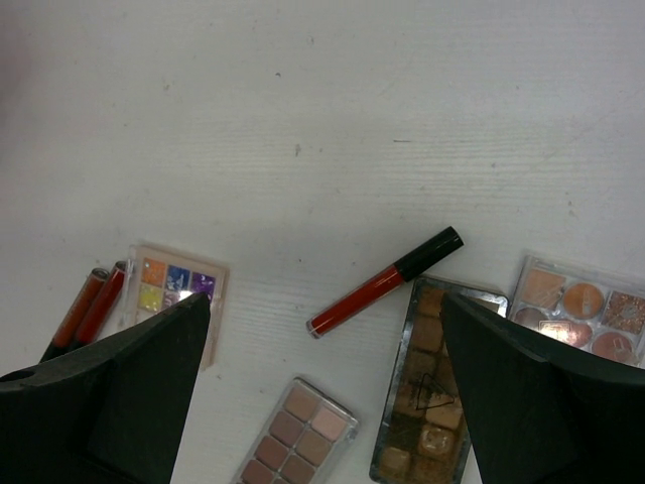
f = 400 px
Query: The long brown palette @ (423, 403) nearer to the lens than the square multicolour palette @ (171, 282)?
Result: Yep
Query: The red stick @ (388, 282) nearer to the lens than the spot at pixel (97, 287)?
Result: Yep
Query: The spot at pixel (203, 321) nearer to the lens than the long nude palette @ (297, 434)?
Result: Yep
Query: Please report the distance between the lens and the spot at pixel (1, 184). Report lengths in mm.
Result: Maybe 303 millimetres.
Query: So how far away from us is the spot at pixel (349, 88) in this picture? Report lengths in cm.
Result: 23.3 centimetres.
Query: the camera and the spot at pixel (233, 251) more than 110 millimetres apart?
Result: Yep
